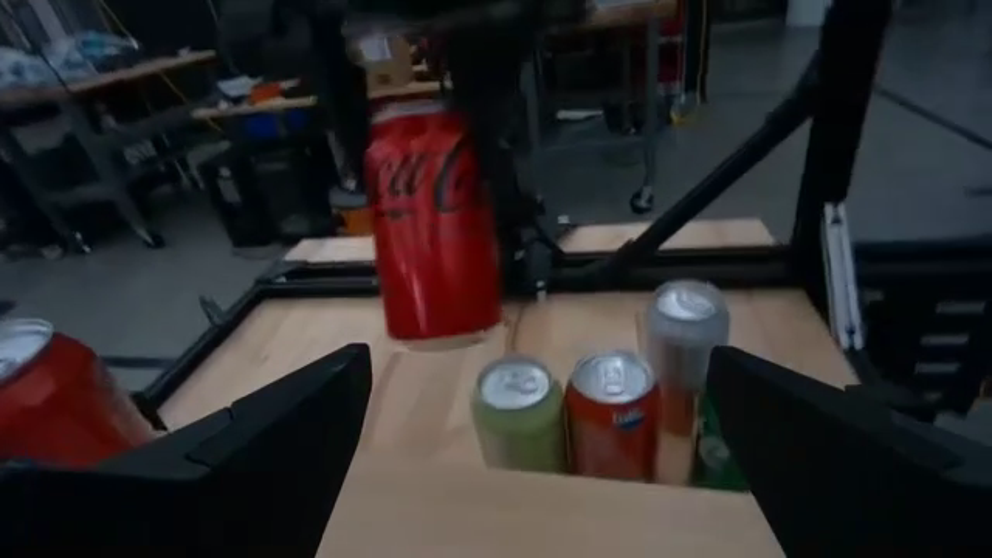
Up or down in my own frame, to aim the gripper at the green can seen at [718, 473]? Down
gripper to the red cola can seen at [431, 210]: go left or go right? Left
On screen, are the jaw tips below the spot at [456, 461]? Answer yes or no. No
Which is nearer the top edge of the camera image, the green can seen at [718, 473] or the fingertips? The fingertips
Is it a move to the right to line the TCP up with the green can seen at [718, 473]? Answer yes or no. Yes
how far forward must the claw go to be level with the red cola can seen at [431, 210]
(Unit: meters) 0.154 meters
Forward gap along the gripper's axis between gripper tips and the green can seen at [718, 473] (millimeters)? 162 millimeters
